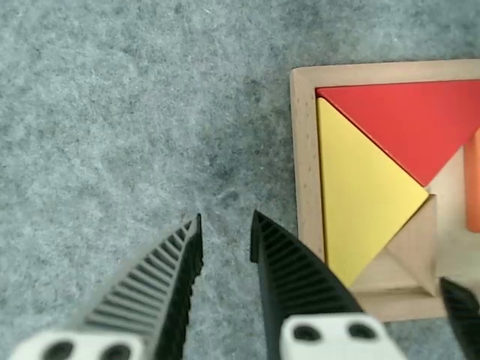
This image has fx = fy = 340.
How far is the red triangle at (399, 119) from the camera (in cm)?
16.2
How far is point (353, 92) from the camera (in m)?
0.158
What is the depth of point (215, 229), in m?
0.165
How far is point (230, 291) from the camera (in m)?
0.165
